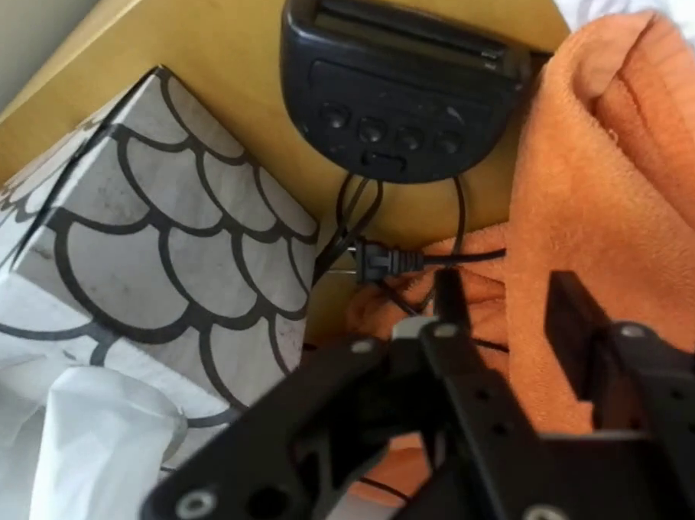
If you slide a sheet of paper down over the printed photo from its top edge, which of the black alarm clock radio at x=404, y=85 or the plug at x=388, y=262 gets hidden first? the black alarm clock radio
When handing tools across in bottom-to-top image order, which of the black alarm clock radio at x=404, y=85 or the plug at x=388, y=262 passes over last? the black alarm clock radio
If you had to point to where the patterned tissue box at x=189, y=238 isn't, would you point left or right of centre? right
